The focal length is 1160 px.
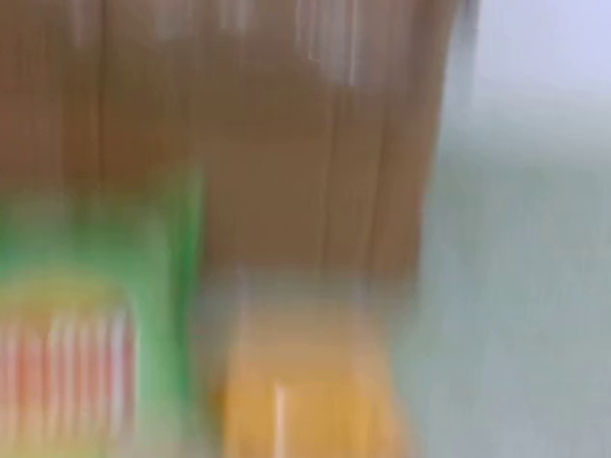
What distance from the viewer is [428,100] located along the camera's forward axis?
45.5 centimetres

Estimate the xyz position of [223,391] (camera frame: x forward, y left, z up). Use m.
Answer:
(0.391, 0.028, -0.055)

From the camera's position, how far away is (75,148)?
465 mm

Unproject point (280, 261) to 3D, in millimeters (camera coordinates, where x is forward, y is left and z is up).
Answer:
(495, 11, -14)

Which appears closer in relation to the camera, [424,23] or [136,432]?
[136,432]

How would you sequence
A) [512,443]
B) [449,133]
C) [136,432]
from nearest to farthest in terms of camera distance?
1. [136,432]
2. [512,443]
3. [449,133]

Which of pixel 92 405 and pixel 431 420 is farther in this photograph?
pixel 431 420

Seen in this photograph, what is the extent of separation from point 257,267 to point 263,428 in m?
0.120

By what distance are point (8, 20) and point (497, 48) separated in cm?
30.5

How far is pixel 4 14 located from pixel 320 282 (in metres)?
0.167

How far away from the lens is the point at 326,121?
0.458m

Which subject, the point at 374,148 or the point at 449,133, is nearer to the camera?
the point at 374,148

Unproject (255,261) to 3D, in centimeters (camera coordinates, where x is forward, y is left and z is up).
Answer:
(49.5, 2.1, -1.4)

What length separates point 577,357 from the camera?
18.31 inches

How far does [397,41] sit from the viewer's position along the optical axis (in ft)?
1.419

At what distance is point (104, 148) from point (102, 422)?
0.164 metres

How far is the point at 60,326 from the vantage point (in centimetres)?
35.3

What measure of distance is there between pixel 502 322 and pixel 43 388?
0.698ft

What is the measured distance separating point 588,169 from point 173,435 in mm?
332

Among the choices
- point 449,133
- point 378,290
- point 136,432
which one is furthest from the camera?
point 449,133

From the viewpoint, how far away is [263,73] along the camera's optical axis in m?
0.446

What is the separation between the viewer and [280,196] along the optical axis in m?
0.478

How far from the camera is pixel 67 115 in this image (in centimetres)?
45.7
